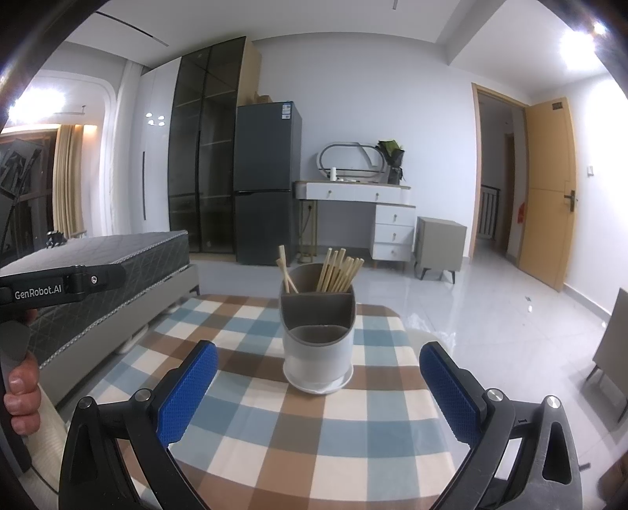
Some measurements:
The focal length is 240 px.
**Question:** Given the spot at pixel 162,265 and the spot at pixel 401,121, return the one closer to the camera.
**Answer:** the spot at pixel 162,265

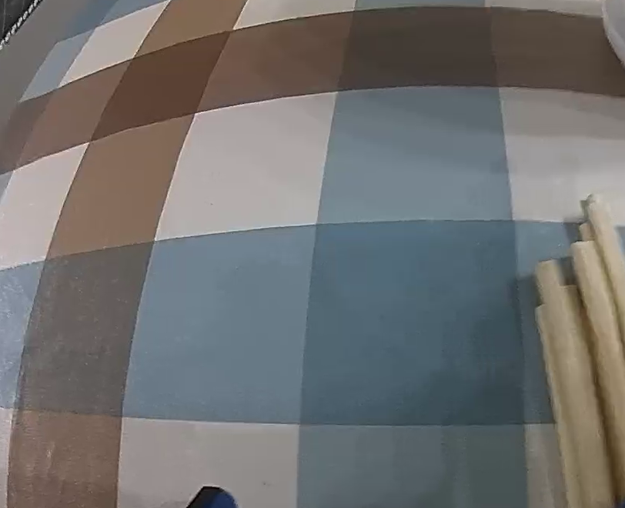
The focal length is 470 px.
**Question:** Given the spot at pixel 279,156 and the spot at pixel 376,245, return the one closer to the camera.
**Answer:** the spot at pixel 376,245

